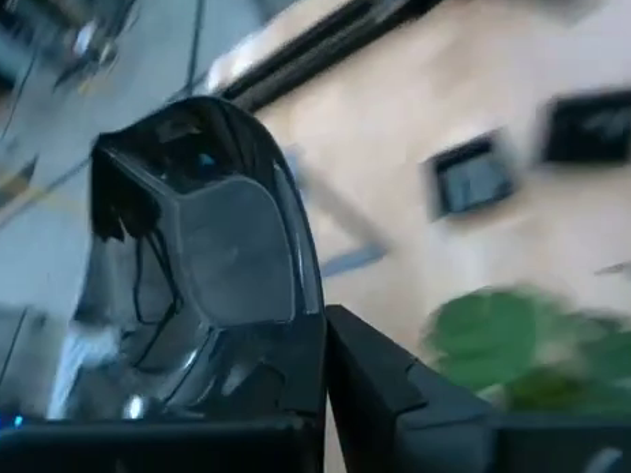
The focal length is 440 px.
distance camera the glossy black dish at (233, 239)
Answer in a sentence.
The glossy black dish at (233, 239) sits 17 centimeters from the camera.
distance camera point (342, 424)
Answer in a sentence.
Point (342, 424) sits 9 centimeters from the camera.
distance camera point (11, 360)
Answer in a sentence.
Point (11, 360) sits 246 centimeters from the camera.
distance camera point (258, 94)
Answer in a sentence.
Point (258, 94) sits 58 centimeters from the camera.
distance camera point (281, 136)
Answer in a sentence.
Point (281, 136) sits 54 centimeters from the camera.
